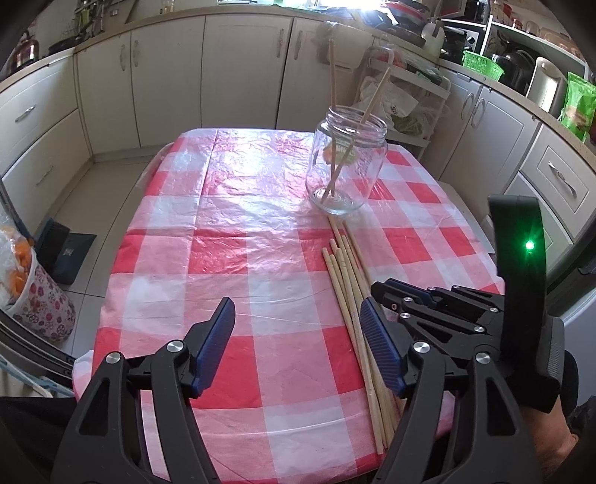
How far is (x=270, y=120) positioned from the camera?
98.1cm

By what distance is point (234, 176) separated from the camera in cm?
29.1

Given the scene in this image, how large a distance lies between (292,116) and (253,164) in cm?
81.3

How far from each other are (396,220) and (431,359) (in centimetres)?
25.3

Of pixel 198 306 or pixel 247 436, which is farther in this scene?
pixel 198 306

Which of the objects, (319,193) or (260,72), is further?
(260,72)

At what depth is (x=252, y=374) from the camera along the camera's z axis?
142mm

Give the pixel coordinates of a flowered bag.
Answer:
(44,309)

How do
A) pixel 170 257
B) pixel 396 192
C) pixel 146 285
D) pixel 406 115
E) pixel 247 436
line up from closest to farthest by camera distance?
1. pixel 247 436
2. pixel 146 285
3. pixel 170 257
4. pixel 396 192
5. pixel 406 115

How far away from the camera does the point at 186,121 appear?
0.916 m

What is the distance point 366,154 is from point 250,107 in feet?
3.042

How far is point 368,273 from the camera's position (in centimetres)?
22.3

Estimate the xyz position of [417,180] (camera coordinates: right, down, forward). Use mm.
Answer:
(228, -116, 378)

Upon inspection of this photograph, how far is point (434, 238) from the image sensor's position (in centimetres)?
27.9

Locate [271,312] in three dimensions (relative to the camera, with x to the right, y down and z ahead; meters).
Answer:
(-0.020, 0.057, 0.179)

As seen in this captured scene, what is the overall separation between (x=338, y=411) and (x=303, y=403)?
27 mm

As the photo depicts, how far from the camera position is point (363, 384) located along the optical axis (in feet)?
0.483

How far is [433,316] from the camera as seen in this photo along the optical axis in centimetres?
12.1
